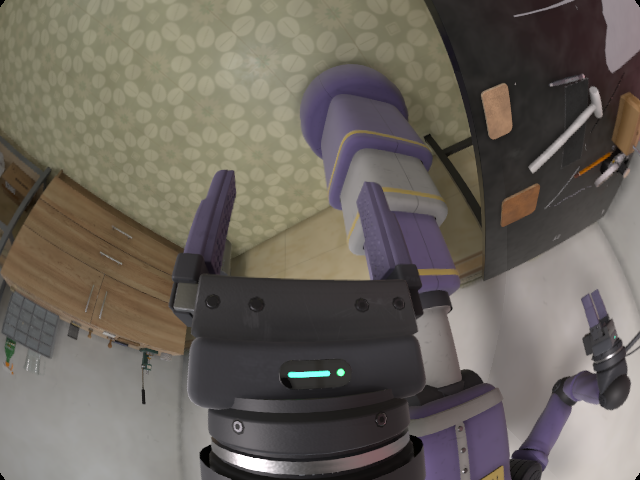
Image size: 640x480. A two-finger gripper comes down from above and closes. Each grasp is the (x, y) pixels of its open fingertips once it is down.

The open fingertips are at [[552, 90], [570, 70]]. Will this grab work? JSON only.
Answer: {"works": false, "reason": "slips"}

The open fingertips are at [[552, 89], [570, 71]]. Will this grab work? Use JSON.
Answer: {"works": false, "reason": "slips"}

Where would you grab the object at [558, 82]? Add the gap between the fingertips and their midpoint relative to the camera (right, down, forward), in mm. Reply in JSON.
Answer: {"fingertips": [[560, 65], [562, 94]], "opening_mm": 51, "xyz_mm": [336, -222, 150]}

